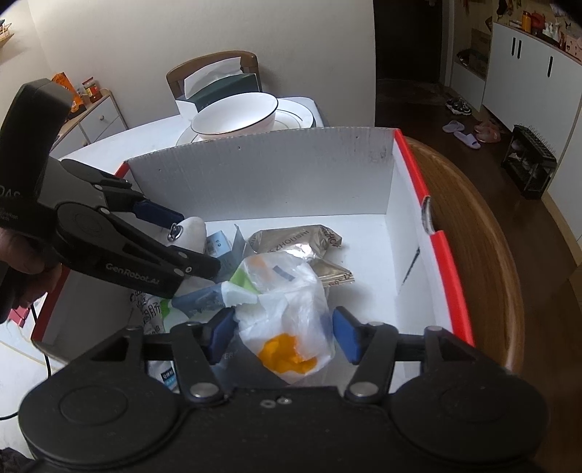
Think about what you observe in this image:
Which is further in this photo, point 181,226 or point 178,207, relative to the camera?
point 178,207

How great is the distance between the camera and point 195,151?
0.788 feet

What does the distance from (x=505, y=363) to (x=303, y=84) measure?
1.250 metres

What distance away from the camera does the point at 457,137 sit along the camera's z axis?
62.60 inches

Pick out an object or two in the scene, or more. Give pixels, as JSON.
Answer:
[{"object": "clear plastic bag", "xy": [287, 309]}]

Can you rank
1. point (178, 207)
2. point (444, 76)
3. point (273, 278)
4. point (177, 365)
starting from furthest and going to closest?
point (444, 76), point (178, 207), point (273, 278), point (177, 365)

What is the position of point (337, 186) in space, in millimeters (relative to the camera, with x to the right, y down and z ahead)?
(51, -62, 262)

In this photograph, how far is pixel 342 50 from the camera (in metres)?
0.920

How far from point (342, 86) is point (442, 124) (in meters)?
1.211

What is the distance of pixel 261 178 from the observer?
262 mm

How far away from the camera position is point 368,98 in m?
1.098

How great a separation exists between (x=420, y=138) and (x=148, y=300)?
6.468 feet

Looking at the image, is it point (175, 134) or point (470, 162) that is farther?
point (470, 162)

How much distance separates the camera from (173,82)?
99.3 centimetres

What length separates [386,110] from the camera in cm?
192.3

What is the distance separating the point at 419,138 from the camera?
64.57 inches

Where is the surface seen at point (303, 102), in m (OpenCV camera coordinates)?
(0.036, -0.296, 0.491)

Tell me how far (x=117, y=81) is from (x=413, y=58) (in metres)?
2.620
